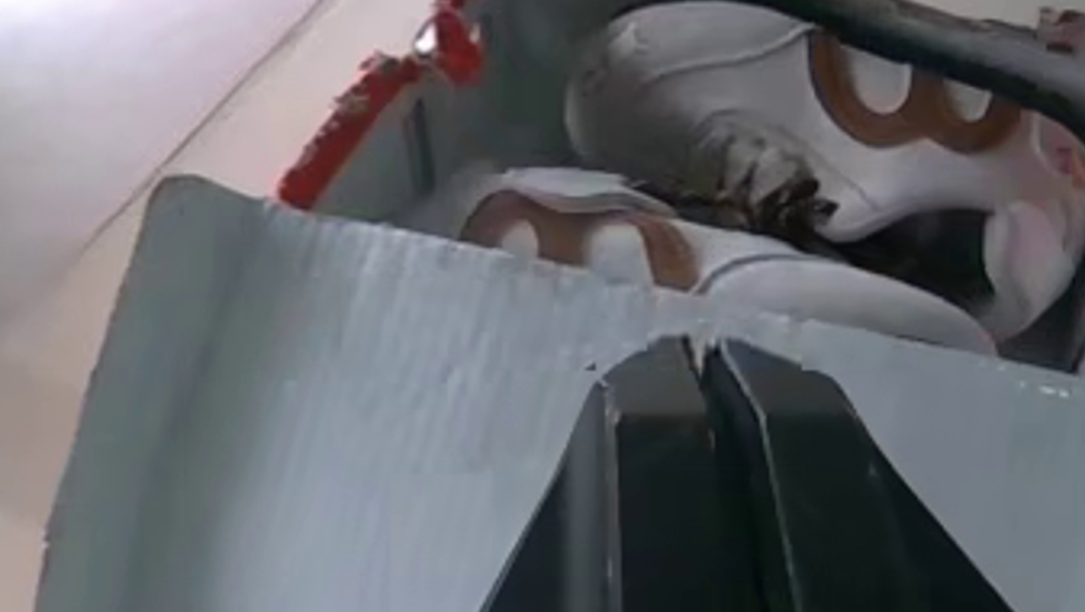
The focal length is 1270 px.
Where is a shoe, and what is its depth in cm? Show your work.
Pixel: (719, 101)
Edges: (595, 44), (1080, 253)
Apparent size = sqrt((1080 - 595)^2 + (253 - 44)^2) = 528 px
Physical size: about 14.4 cm
Depth = focal length * physical size / apparent size = 1270 * 14.4 / 528 = 34.6 cm
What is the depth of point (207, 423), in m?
0.257
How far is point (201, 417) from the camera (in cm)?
25.7
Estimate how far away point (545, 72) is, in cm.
38.9
